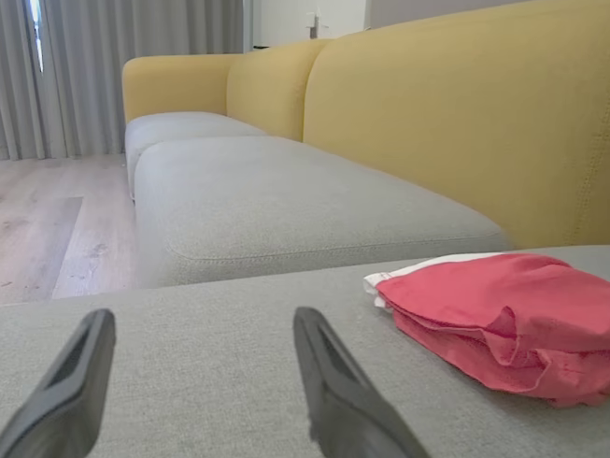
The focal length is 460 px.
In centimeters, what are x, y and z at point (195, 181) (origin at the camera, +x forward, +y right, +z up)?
(91.5, -21.7, 9.6)

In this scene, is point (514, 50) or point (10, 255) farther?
point (10, 255)

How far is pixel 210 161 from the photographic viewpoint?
110.5cm

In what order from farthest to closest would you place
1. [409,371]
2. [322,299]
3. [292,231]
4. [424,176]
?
1. [424,176]
2. [292,231]
3. [322,299]
4. [409,371]

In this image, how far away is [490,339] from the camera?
10.92 inches

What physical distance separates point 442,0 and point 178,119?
1.198 m

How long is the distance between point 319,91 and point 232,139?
358mm

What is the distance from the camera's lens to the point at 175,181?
948 mm

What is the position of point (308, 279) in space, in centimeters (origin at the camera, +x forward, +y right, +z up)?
(45.0, 0.3, -4.9)

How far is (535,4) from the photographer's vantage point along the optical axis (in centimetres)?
89.4

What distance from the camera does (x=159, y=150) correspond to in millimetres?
1389

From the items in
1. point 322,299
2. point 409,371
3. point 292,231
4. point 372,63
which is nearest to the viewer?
point 409,371

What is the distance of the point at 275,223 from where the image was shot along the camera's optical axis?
2.274 ft

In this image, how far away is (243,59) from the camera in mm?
2525

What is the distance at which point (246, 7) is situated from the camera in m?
3.444

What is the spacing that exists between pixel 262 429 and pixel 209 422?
3.0 centimetres

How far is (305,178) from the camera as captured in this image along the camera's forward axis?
36.12 inches

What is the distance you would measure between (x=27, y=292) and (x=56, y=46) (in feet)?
8.518

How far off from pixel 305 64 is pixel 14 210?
142.0 cm

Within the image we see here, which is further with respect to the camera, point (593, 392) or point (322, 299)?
point (322, 299)

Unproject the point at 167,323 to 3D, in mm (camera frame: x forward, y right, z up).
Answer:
(340, -105, -73)

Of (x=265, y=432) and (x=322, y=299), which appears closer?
(x=265, y=432)

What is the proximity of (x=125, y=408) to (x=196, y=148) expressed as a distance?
1.155 m
